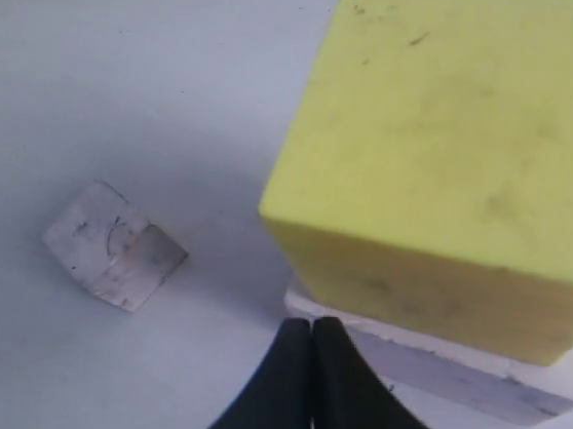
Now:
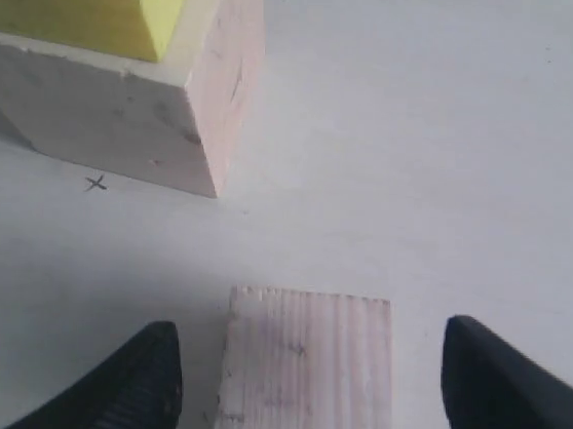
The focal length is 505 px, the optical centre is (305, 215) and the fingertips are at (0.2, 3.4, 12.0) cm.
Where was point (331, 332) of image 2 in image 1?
out of view
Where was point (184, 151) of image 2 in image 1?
[526, 411]
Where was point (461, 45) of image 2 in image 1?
out of view
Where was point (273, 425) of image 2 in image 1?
out of view
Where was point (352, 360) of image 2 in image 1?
out of view
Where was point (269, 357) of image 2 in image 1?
out of view
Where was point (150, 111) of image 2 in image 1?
[512, 394]
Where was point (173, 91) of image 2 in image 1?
[561, 400]
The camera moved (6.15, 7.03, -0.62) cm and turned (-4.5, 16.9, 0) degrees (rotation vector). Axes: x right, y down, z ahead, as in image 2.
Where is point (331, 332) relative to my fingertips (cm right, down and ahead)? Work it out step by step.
In image 1: out of view, so can't triangulate
Depth ≈ 15.2 cm
Right of the camera = (x − centre x) × depth ÷ focal length = (331 − 305) × 15.2 ÷ 505 = 0.8 cm
Down from the camera = (y − centre y) × depth ÷ focal length = (332 − 215) × 15.2 ÷ 505 = 3.5 cm
Offset = (right, down, depth) − fingertips = (0.8, 3.5, 15.2) − (0.2, 3.4, 12.0) = (0.6, 0.1, 3.2) cm
Between the fingers? no
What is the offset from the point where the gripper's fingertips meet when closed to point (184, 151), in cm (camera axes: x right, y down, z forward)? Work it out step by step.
In image 1: (526, 411)
Lens distortion: small
Without the rotation = (526, 411) rotated by (4.5, -16.9, 0) degrees = (361, 353)
Disparity in y = 353 − 151 = 202 px
Pixels from centre = 353 − 215 = 138 px
Depth = (focal length × move down − pixels from centre × move ahead) ÷ disparity = (505 × 7.03 − 138 × (-0.62)) ÷ 202 = (3550.15 − (-85.56)) ÷ 202 = 3635.71 ÷ 202 = 18.0 cm
Right of the camera = (x − centre x) × depth ÷ focal length = (184 − 305) × 18.0 ÷ 505 = -4.3 cm
Down from the camera = (y − centre y) × depth ÷ focal length = (151 − 215) × 18.0 ÷ 505 = -2.3 cm
Offset = (right, down, depth) − fingertips = (-4.3, -2.3, 18.0) − (0.2, 3.4, 12.0) = (-4.5, -5.7, 6.0) cm
Between the fingers? no
